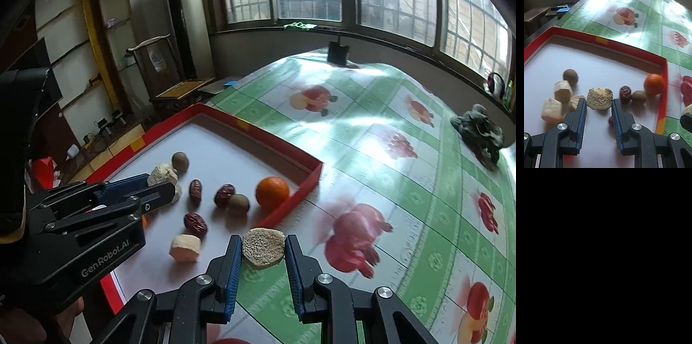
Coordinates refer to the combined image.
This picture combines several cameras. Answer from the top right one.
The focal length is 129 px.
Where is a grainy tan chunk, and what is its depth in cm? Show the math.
Position in the image: (600, 99)
Edges: (586, 98), (612, 99)
Span in pixels = √((612 − 586)² + (99 − 98)²) = 26 px
Real span ≈ 2.4 cm
Distance = focal length × real span / span in pixels = 129 × 2.4 / 26 = 11.9 cm
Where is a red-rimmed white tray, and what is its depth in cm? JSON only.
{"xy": [608, 41], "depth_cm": 24.9}
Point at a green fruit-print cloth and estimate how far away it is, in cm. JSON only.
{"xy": [673, 36], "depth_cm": 33.5}
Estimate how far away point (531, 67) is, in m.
0.226
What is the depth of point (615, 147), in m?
0.145
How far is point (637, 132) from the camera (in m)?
0.073
